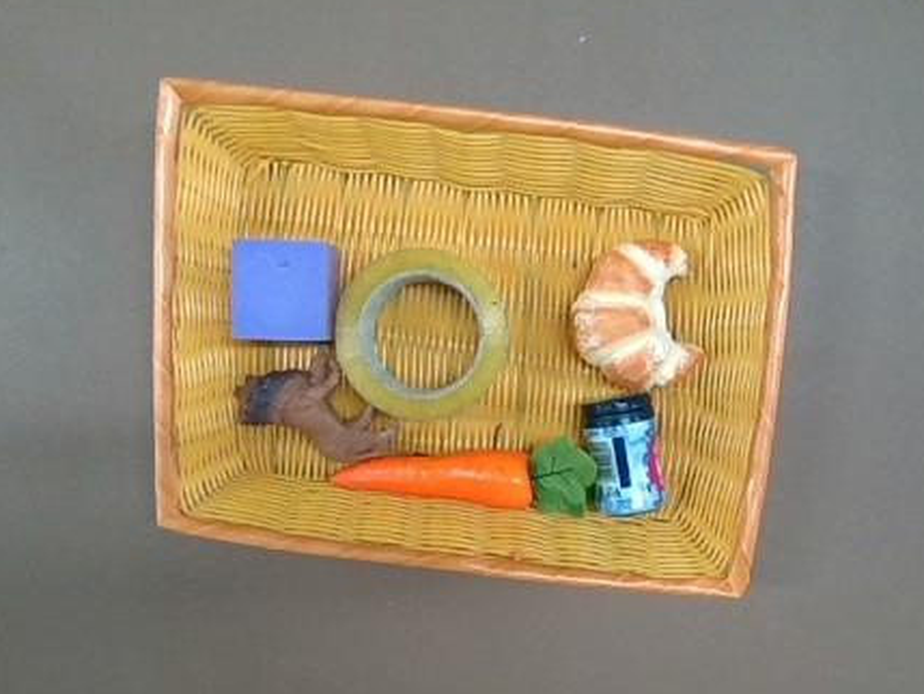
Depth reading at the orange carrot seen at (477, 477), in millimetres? ~566 millimetres
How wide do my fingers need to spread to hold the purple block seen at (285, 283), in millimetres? ~66 millimetres
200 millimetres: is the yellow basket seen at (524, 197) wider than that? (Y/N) Y
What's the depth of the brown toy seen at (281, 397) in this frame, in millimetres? ~561 millimetres
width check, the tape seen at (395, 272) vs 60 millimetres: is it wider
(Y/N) Y
